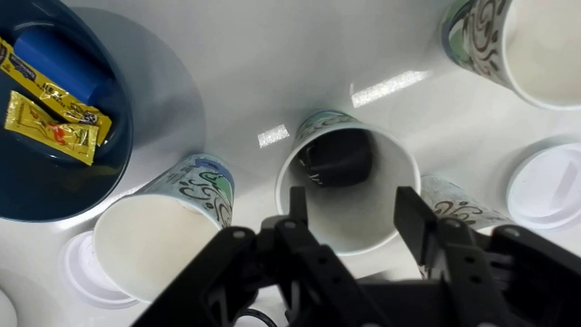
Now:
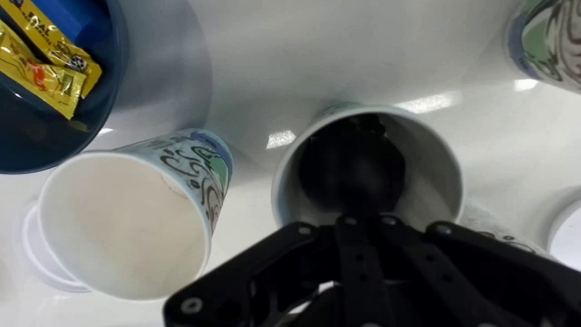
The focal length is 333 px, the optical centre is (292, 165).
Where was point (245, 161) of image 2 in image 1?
[244, 173]
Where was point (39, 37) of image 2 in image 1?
[54, 102]
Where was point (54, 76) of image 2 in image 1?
[72, 132]
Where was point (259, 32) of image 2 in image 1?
[237, 66]
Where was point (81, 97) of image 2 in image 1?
[97, 145]
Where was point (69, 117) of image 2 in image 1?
[89, 163]
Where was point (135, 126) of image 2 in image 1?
[145, 160]
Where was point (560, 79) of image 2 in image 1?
[479, 74]
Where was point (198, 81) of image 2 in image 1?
[193, 114]
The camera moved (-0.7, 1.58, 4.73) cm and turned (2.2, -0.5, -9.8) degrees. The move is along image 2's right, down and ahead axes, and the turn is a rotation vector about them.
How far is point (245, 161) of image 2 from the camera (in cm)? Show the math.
Match in image 1: (244, 173)
Lens distortion: small
With the camera's turn undone = (244, 173) rotated by (-2.2, 0.5, 9.8) degrees = (245, 178)
Shift in y = 178 - 161 = 17 px
Pixels from centre = 178 - 165 = 13 px
Depth = (focal length * move down - pixels from centre * move ahead) / shift = (333 * 1.58 - 13 * 4.73) / 17 = (526.14 - 61.49) / 17 = 464.65 / 17 = 27.3 cm
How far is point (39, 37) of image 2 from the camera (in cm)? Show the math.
Match in image 1: (54, 102)
Lens distortion: small
With the camera's turn undone = (54, 102) rotated by (-2.2, 0.5, 9.8) degrees = (73, 77)
Shift in y = 77 - 37 = 40 px
Pixels from centre = 77 - 165 = -88 px
Depth = (focal length * move down - pixels from centre * move ahead) / shift = (333 * 1.58 - (-88) * 4.73) / 40 = (526.14 - (-416.24)) / 40 = 942.38 / 40 = 23.6 cm
